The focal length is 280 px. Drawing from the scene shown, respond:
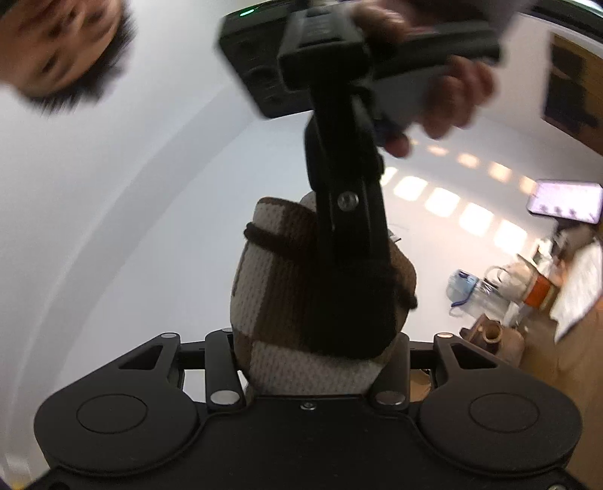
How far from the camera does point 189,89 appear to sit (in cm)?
130.3

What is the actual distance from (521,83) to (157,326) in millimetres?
1941

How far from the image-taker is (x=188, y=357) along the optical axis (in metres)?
0.09

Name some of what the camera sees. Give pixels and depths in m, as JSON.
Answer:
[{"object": "rolled brown-and-cream shopping bag", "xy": [279, 287], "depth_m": 0.079}]

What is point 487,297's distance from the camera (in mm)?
748

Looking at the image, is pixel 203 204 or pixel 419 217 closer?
pixel 419 217

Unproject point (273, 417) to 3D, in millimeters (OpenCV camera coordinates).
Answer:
(-8, 41, 58)

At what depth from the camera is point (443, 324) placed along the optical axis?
80.0 cm

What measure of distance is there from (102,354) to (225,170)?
1.27 meters

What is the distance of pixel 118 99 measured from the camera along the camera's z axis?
3.375ft

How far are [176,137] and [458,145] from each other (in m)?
1.48

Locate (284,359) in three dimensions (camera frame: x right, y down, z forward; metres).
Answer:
(-0.007, 0.033, 0.079)

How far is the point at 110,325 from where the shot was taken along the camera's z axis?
47.88 inches

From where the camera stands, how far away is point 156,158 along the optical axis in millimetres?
1331

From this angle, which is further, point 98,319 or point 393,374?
point 98,319

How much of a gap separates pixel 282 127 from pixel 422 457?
5.563ft

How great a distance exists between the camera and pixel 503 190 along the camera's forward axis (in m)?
0.92
